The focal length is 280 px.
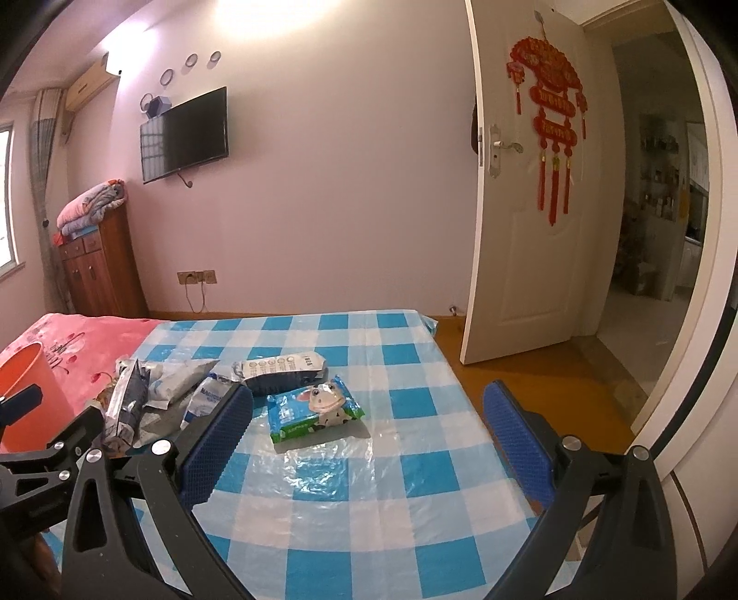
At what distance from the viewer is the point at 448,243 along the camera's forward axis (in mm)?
1451

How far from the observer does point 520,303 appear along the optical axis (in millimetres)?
1205

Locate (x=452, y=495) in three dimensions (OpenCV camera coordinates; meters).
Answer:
(0.080, 0.188, 0.230)

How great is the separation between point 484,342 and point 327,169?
3.756 ft

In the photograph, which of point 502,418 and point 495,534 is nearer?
point 502,418

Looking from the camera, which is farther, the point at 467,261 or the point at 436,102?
the point at 467,261

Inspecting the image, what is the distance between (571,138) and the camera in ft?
2.885

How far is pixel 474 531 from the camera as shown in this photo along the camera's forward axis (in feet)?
0.618

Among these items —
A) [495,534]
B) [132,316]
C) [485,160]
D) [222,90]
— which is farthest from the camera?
[132,316]

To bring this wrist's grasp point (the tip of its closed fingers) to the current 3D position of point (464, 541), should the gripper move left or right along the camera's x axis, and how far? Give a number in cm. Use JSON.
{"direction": "right", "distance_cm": 8.2}

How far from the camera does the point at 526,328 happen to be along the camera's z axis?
4.205ft

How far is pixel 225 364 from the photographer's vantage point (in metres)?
0.412

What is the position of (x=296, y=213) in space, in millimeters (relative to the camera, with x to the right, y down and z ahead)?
(-401, -491, 1419)

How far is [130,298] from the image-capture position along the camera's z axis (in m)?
1.560

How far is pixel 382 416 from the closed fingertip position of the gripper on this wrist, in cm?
22.6

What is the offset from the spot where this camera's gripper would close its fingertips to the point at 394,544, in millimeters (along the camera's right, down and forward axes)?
(18, 174, 55)

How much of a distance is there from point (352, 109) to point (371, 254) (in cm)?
78.1

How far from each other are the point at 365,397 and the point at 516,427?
0.300m

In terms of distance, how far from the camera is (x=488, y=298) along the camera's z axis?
1159mm

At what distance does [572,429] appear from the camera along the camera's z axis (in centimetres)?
89.5

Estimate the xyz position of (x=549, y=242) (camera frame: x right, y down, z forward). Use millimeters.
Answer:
(809, -291, 1094)

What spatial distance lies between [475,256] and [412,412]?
90.5 cm

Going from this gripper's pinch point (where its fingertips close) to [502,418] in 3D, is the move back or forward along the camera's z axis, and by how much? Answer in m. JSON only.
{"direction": "back", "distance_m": 0.039}

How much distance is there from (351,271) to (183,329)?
43.73 inches

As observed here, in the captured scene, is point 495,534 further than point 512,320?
No

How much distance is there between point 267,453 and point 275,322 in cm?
30.7

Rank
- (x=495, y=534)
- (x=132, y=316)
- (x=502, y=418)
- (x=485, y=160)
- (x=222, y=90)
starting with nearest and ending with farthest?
(x=502, y=418)
(x=495, y=534)
(x=485, y=160)
(x=222, y=90)
(x=132, y=316)
